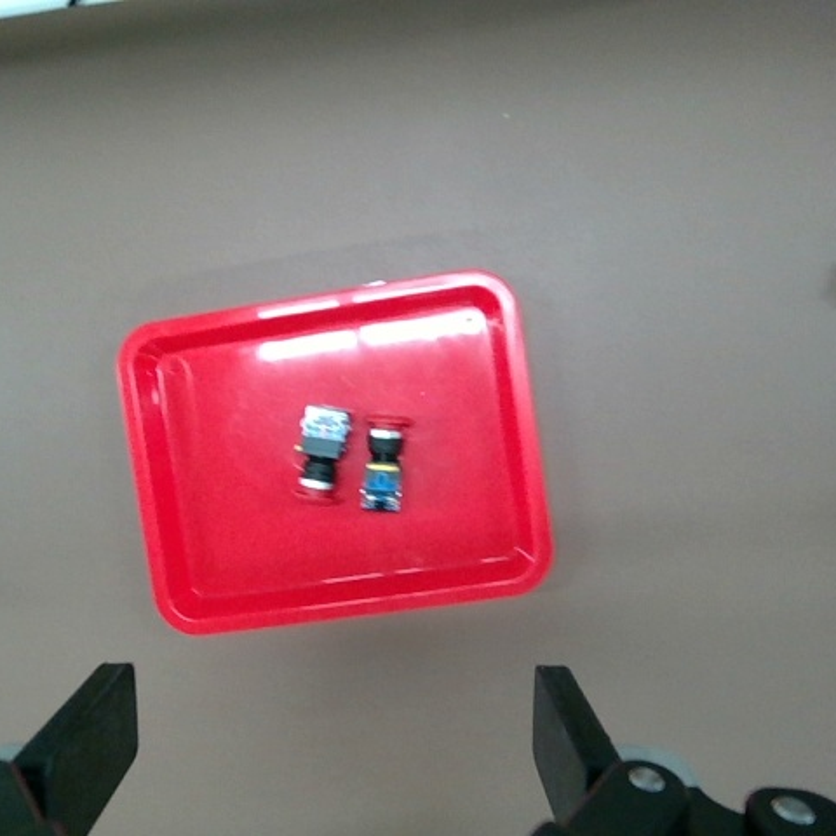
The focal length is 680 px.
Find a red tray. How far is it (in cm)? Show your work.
Position in the image: (218, 387)
Opposite edges: (139, 485), (533, 426)
Size in pixels = √((533 - 139)² + (485 - 426)²) = 398 px
Physical size ≈ 32.7 cm
Distance = focal length · physical size / size in pixels = 680 · 32.7 / 398 = 55.9 cm
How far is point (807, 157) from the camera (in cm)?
54.2
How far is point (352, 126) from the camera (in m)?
0.565
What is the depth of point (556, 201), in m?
0.557
